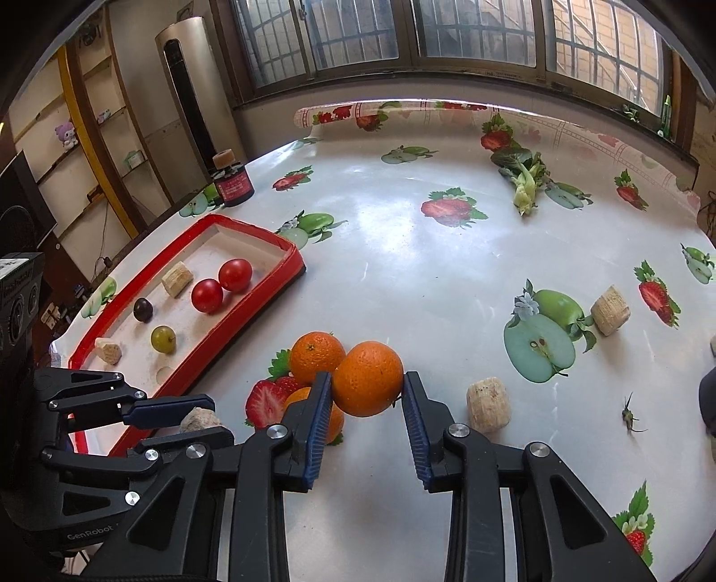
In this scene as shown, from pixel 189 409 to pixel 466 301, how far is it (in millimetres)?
205

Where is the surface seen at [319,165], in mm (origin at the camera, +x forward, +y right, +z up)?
(432, -79, 250)

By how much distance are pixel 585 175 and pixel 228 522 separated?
59.8 centimetres

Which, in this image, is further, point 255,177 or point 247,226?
point 255,177

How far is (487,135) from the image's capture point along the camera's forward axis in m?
0.39

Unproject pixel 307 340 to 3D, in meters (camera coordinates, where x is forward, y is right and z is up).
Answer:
(0.165, -0.035, -0.019)

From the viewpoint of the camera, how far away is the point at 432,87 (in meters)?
0.90

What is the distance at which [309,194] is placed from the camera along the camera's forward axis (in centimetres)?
35.8

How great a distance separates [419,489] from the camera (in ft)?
0.41

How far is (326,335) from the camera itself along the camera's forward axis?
0.17m

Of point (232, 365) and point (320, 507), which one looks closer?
point (320, 507)

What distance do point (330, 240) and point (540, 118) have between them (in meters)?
0.42

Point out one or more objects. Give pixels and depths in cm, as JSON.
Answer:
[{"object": "cork lid", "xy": [223, 158], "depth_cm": 33.2}, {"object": "green vegetable", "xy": [526, 179], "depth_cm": 26.4}, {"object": "table", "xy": [440, 298], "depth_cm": 20.7}]

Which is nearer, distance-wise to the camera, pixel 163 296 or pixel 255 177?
pixel 163 296

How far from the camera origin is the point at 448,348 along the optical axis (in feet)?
0.59

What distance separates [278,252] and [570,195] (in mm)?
391

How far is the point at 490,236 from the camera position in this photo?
24.6cm

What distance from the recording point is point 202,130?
1306mm
